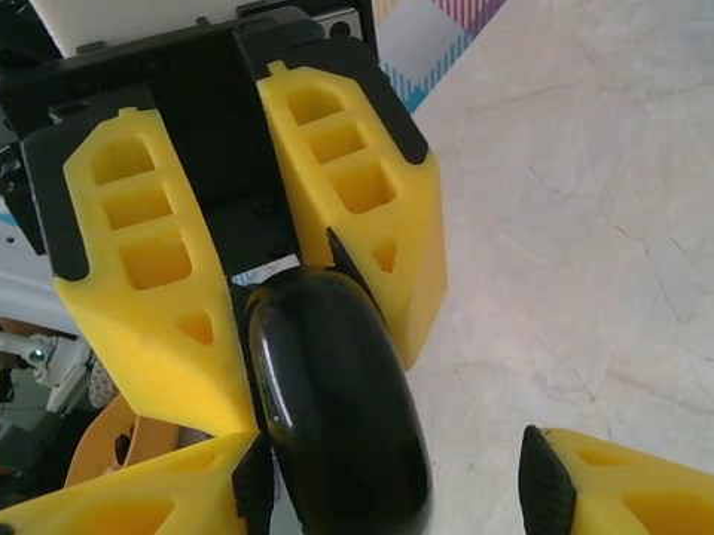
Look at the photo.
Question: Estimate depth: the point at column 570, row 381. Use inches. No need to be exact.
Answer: Roughly 14 in

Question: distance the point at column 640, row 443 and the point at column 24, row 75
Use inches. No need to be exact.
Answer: Roughly 13 in

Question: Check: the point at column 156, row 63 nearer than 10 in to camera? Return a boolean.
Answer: True

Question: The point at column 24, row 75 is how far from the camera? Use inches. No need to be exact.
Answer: Roughly 5 in

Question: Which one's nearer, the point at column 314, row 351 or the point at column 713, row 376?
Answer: The point at column 314, row 351

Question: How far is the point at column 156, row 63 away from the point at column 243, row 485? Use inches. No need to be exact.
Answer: Roughly 4 in

